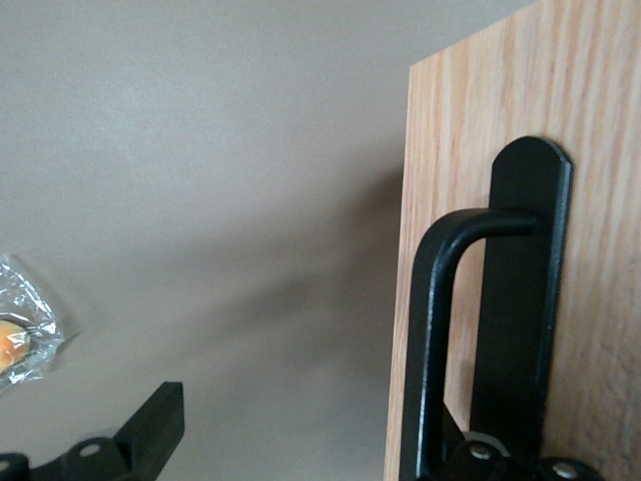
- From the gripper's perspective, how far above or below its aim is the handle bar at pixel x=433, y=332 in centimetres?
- Up: 3.9 cm
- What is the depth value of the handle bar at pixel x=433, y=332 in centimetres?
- About 10.4 cm
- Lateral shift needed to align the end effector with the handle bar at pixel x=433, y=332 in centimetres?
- Right: 4.1 cm
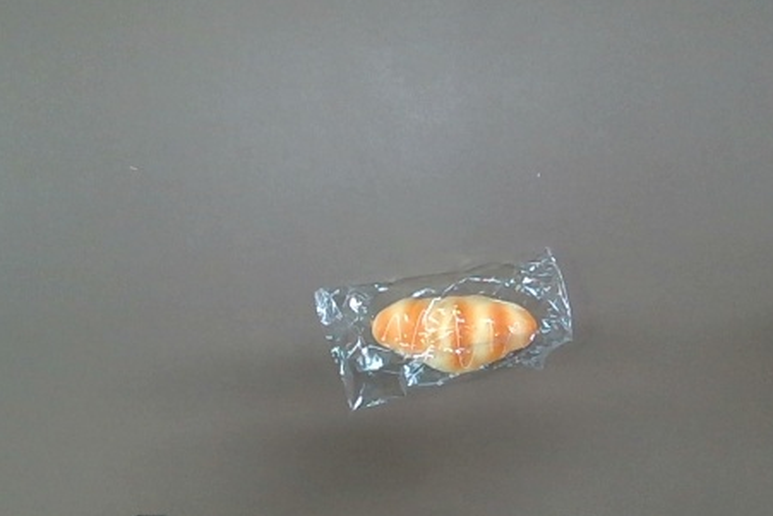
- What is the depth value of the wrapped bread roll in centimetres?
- About 53.6 cm
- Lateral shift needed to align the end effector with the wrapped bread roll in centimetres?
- Right: 4.7 cm
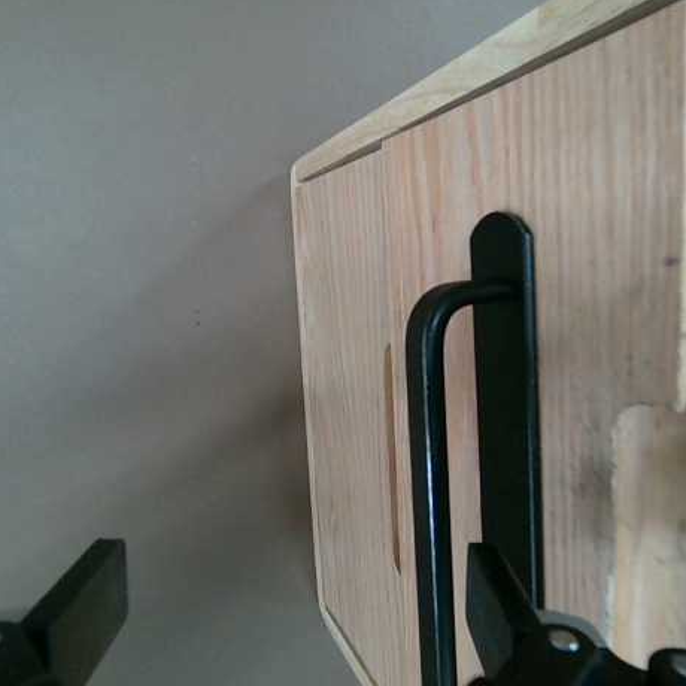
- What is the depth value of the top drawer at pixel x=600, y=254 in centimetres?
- About 13.4 cm
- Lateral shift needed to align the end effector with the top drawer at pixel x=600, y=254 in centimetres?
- Right: 7.4 cm
